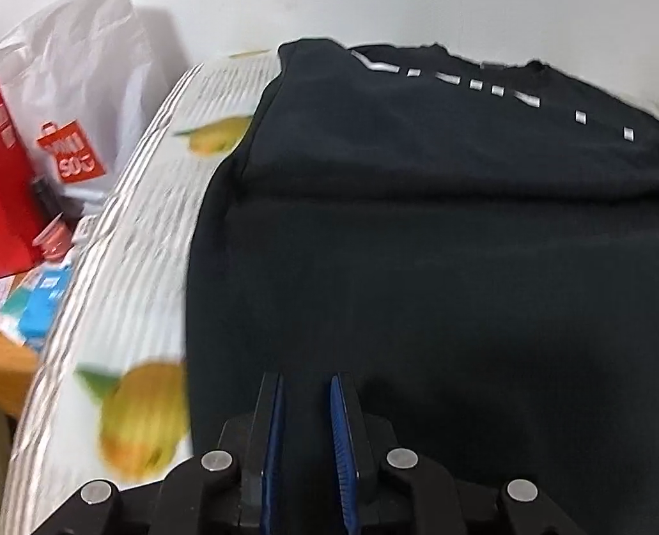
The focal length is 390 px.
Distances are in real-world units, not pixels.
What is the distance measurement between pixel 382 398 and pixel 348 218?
118 mm

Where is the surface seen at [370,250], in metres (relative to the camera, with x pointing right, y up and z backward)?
(0.023, 0.009, -0.222)

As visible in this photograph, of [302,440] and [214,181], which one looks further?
[214,181]

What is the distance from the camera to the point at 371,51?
436 millimetres

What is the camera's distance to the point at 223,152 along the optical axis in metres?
0.301

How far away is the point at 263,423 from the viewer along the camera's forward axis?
9.1 centimetres

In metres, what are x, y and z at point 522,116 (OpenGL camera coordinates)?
(0.198, 0.155, -0.346)

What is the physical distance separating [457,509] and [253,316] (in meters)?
0.146

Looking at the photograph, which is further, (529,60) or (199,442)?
(529,60)

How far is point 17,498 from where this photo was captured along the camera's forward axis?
0.401 feet

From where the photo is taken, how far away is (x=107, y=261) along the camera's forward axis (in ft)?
0.749

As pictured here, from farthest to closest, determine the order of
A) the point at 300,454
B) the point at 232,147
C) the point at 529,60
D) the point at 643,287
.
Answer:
the point at 529,60
the point at 232,147
the point at 643,287
the point at 300,454

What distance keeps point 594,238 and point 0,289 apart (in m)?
0.699

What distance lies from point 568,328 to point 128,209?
30.0cm

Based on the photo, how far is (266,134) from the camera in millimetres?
282

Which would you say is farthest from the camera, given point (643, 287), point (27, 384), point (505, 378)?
point (27, 384)

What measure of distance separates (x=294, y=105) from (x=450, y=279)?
0.666 ft

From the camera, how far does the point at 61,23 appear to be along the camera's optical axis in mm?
313

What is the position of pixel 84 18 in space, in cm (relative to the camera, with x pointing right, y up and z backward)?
(-28.5, 30.2, -33.2)

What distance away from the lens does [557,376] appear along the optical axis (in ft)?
0.546

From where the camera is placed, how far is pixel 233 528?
0.204 feet

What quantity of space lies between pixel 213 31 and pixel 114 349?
470mm

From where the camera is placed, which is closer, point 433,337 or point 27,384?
point 433,337
